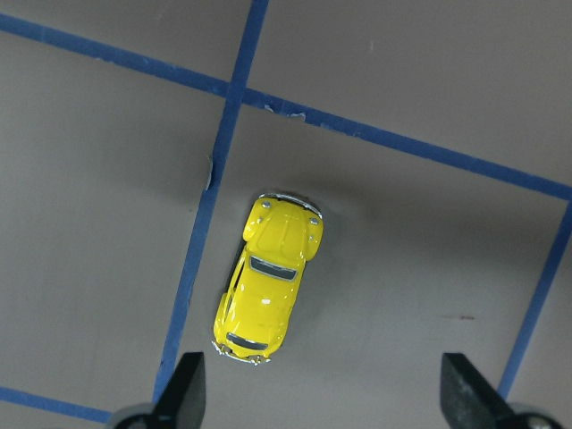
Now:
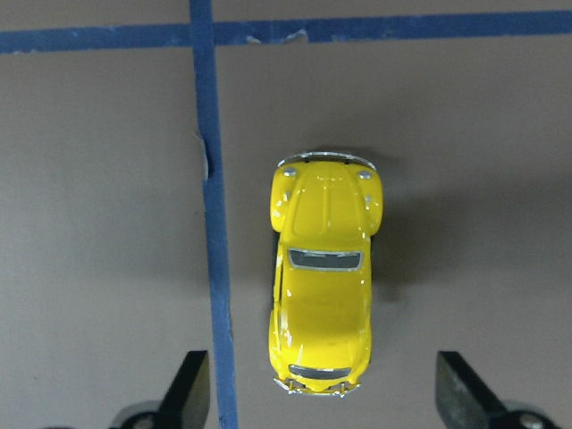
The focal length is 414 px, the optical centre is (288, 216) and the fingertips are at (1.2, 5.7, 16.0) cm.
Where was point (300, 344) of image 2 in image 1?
[238, 321]
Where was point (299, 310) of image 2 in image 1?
[245, 298]
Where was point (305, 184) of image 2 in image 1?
[274, 215]
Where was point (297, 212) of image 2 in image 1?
[263, 232]
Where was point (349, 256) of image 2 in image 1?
[288, 271]
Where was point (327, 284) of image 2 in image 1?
[269, 286]
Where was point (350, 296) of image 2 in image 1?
[282, 298]
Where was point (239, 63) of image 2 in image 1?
[254, 120]
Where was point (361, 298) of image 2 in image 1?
[288, 301]
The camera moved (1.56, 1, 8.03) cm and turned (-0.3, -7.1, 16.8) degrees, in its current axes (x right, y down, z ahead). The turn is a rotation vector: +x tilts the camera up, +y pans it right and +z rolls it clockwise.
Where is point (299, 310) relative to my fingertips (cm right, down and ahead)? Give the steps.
In image 1: (245, 298)
Lens distortion: small
Corrected for the turn = (245, 298) rotated by (0.3, 7.1, -16.8) degrees = (321, 297)
Parallax in x = 321 - 299 = 22 px
Pixels from centre = 321 - 288 = 33 px
Depth = (focal length * move right - pixels from centre * move ahead) / parallax = (414 * 1.56 - 33 * 8.03) / 22 = (645.84 - 264.99) / 22 = 380.85 / 22 = 17.3 cm
Right of the camera = (x - centre x) * depth / focal length = (299 - 288) * 17.3 / 414 = 0.5 cm
Down from the camera = (y - centre y) * depth / focal length = (310 - 216) * 17.3 / 414 = 3.9 cm
Offset = (right, down, depth) - fingertips = (0.5, 3.9, 17.3) - (1.2, 5.7, 16.0) = (-0.7, -1.8, 1.3) cm
Is that point where the fingertips would close? maybe
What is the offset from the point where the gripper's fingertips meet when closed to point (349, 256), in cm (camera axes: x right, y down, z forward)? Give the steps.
In image 1: (288, 271)
Lens distortion: small
Corrected for the turn = (288, 271) rotated by (0.3, 7.1, -16.8) degrees = (355, 259)
Parallax in x = 355 - 349 = 6 px, too small to triangulate
Estimated depth ≈ 16.4 cm
Right of the camera = (x - centre x) * depth / focal length = (349 - 288) * 16.4 / 414 = 2.4 cm
Down from the camera = (y - centre y) * depth / focal length = (256 - 216) * 16.4 / 414 = 1.6 cm
Offset = (right, down, depth) - fingertips = (2.4, 1.6, 16.4) - (1.2, 5.7, 16.0) = (1.2, -4.1, 0.4) cm
Is that point where the fingertips would close? no
